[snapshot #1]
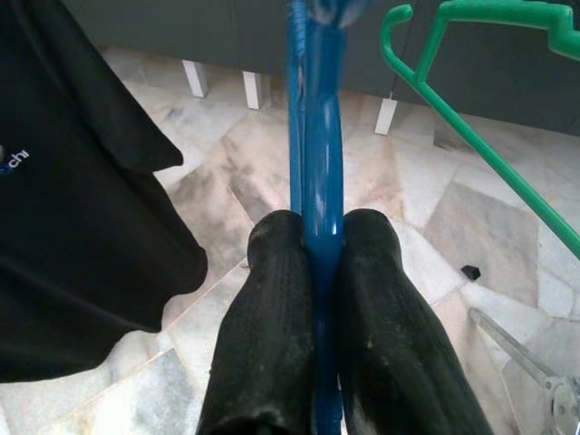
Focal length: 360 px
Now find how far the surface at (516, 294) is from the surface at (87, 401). around 94.3 cm
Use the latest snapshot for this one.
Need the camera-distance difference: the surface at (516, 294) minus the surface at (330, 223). around 73.8 cm
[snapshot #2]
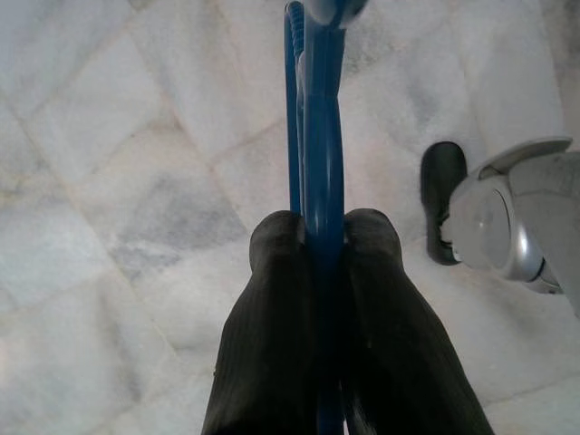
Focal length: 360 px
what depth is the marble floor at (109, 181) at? around 66.0 cm
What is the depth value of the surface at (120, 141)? around 63.5 cm
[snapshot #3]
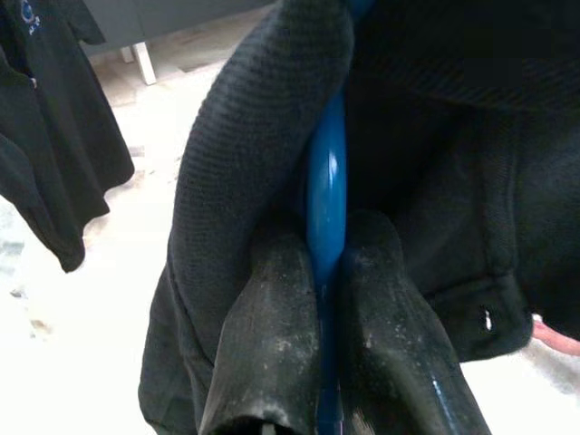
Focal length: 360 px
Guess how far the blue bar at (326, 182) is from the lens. around 7.2 cm
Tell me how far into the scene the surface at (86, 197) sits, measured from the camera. around 80.0 cm
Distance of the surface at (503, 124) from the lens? around 9.2 cm
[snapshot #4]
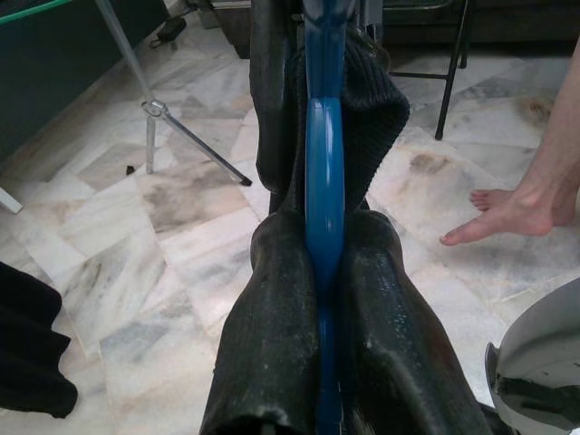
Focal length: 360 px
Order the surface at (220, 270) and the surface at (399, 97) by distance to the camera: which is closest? the surface at (399, 97)
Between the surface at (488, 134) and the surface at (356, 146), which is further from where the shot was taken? the surface at (488, 134)
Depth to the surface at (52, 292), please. around 98.1 cm
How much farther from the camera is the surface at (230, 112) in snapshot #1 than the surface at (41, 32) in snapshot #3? 54.0 cm
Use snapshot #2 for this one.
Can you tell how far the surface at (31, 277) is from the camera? around 71.2 cm
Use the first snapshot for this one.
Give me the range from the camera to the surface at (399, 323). around 6.0 cm
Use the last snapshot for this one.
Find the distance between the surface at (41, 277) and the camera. around 112.7 cm
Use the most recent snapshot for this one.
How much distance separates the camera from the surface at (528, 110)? around 112.3 cm
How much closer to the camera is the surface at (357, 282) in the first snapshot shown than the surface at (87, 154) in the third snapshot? 70.4 cm
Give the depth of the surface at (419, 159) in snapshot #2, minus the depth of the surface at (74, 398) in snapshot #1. -15.8 cm
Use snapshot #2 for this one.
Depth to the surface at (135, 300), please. around 68.0 cm
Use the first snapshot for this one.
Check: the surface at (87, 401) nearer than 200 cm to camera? yes
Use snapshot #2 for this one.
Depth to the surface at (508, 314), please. around 59.0 cm
